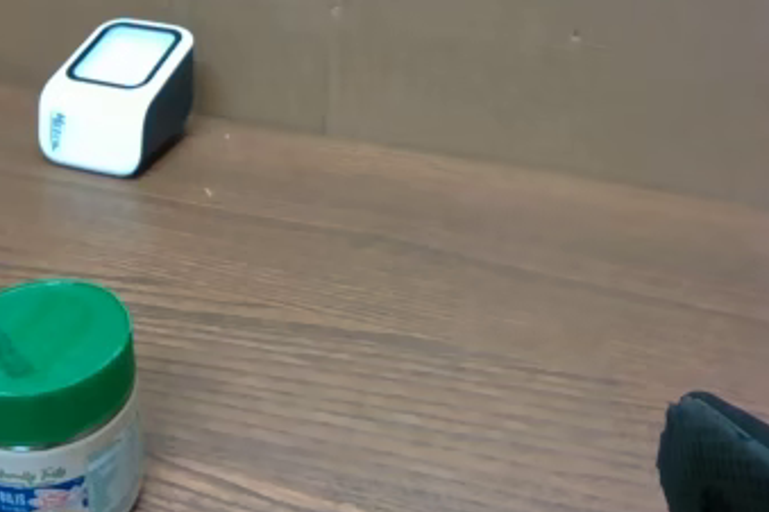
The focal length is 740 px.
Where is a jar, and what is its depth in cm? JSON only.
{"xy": [39, 417], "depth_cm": 23.9}
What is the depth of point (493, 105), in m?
0.602
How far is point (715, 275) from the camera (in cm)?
47.6
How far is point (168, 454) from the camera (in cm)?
32.1
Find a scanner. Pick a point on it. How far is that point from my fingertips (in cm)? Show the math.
Where the fingertips would meet: pixel (311, 427), depth ~ 9.5 cm
Scanner: pixel (114, 96), depth ~ 54.6 cm
Ahead = object depth - fingertip depth = 54.6 - 9.5 = 45.1 cm
Right of the fingertips ~ -14.7 cm
Down from the fingertips ~ -8.0 cm
Straight-line distance = sqrt(ahead**2 + right**2 + down**2) = sqrt(45.1**2 + (-14.7)**2 + (-8.0)**2) = 48.1 cm
